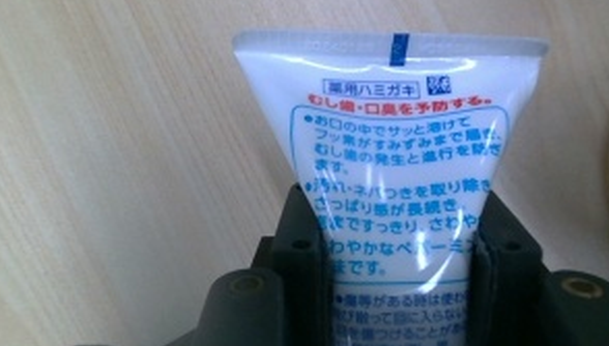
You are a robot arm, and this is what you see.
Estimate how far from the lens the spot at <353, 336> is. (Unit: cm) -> Roughly 8.1cm
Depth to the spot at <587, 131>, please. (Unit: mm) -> Roughly 126mm
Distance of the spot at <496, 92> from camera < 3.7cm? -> No
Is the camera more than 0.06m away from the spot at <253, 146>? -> Yes
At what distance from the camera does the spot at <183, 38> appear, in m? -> Roughly 0.140m
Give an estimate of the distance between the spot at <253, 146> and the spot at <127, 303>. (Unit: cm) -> Roughly 5.9cm
